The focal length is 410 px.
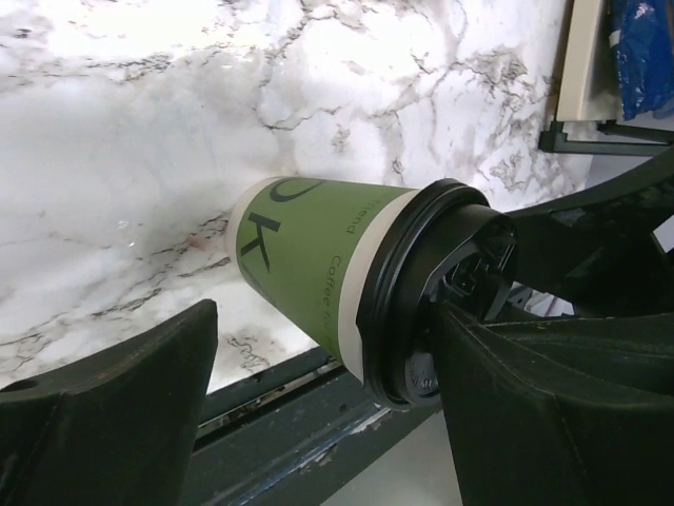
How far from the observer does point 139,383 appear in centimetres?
9.2

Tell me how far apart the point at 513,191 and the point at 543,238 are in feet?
0.927

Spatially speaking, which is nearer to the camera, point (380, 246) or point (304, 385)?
point (380, 246)

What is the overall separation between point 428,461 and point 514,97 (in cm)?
41.9

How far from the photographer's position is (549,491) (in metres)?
0.067

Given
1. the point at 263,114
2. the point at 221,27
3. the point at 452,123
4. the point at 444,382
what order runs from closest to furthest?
1. the point at 444,382
2. the point at 221,27
3. the point at 263,114
4. the point at 452,123

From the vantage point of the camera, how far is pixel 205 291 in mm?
215

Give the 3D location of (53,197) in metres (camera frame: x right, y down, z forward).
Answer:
(-0.109, -0.023, 0.155)

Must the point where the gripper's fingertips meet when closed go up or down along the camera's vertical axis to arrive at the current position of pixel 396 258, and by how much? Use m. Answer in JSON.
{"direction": "up", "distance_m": 0.019}

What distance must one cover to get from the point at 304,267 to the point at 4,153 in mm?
111

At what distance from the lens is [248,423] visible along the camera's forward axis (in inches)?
10.60

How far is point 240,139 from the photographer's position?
0.666 feet

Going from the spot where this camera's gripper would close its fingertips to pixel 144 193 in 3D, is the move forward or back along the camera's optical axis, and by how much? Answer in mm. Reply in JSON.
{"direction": "forward", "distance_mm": 30}

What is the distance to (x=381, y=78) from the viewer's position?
259mm

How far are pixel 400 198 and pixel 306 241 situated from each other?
3.9 cm

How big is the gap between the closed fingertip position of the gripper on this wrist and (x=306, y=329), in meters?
0.019

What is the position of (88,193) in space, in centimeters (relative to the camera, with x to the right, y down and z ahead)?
(-10.0, -2.6, 16.3)

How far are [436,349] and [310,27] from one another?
0.569 feet

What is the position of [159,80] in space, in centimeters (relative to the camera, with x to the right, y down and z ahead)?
(-7.5, -7.3, 16.9)

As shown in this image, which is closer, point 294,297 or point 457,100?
point 294,297

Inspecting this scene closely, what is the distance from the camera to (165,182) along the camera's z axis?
0.184 meters

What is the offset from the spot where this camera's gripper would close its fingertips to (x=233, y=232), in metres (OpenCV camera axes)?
(-0.047, -0.032, 0.058)

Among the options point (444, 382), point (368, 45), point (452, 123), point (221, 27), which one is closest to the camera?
point (444, 382)

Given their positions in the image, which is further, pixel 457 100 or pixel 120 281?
pixel 457 100

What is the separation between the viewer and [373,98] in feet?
0.850

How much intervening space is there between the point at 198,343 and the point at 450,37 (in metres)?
0.278

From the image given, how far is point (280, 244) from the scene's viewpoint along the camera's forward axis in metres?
0.172
